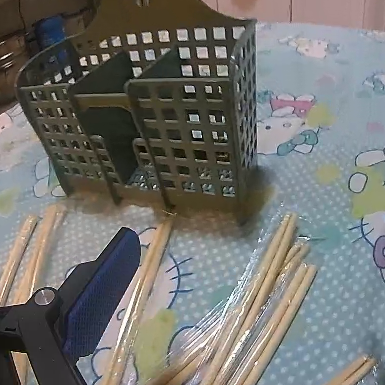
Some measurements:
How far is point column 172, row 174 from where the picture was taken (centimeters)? Approximately 21 centimetres.
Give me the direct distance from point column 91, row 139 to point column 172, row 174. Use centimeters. Approximately 6 centimetres.
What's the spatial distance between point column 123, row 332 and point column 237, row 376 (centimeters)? Approximately 7 centimetres.
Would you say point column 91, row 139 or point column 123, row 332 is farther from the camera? Point column 91, row 139.
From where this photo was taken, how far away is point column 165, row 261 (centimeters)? Approximately 20 centimetres.
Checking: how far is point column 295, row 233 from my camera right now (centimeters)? Approximately 20 centimetres.
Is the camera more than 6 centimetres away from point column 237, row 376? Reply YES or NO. YES.
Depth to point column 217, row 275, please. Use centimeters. Approximately 19 centimetres.
